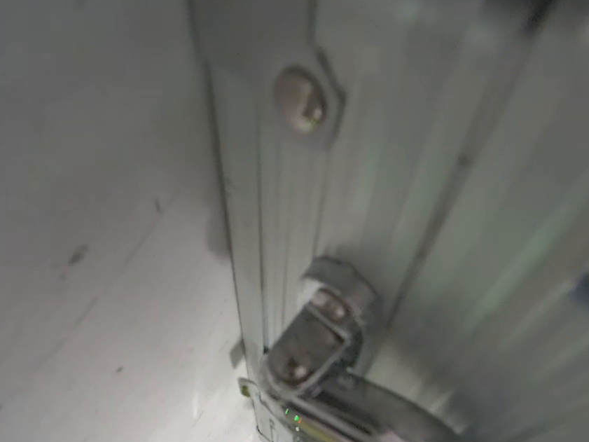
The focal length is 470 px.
From where the picture was taken, the latch near [316, 331] is about 63 mm away.
From the lens, the surface at [12, 107] is about 36 mm away.
Behind the surface at [2, 156], at a greater camera distance, sits the surface at [316, 354], by 25 mm.
Along the camera's viewing axis, the surface at [46, 87] is 38 mm out.
